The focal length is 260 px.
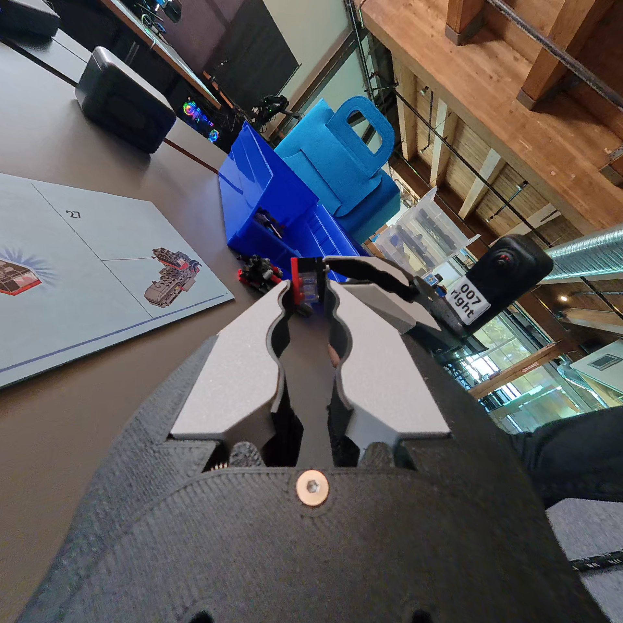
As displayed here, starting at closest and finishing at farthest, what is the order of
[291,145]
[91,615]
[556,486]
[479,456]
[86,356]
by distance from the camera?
1. [91,615]
2. [479,456]
3. [86,356]
4. [556,486]
5. [291,145]

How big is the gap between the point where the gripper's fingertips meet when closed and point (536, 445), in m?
0.347

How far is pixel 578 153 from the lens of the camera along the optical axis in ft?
9.342

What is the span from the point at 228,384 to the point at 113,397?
9.2 cm

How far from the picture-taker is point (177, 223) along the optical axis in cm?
27.6

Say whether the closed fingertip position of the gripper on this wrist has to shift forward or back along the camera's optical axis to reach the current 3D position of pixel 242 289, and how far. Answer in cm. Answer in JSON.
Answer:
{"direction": "forward", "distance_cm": 14.0}

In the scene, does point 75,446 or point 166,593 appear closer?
point 166,593

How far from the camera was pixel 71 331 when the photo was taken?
13.1 cm

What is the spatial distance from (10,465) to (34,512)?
0.018 m

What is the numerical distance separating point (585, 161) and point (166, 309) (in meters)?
4.362

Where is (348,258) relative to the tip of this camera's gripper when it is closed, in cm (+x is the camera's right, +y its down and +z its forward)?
(2.6, -2.1, 3.0)

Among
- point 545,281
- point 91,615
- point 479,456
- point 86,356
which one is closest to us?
point 91,615

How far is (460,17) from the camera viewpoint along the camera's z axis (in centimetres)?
290.6

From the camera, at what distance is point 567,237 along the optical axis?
4.058 metres

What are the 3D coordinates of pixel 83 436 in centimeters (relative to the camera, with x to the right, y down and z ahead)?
(-9.6, 5.3, 11.1)

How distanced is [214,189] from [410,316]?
393 mm

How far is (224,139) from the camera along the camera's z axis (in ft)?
10.962

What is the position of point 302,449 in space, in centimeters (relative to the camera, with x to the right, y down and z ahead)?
(-0.7, 10.8, 20.4)

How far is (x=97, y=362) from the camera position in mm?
133

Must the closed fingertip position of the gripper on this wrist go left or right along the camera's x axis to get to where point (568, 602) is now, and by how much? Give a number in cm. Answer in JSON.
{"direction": "right", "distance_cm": 3.9}

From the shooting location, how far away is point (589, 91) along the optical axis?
8.742ft

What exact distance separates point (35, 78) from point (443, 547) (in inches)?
17.02

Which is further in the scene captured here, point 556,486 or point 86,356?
point 556,486

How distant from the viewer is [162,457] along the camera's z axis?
0.059m

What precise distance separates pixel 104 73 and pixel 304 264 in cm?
30.6

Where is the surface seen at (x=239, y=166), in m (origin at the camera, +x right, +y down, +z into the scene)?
(-0.112, -0.224, 0.404)

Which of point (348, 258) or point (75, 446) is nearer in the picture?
point (75, 446)
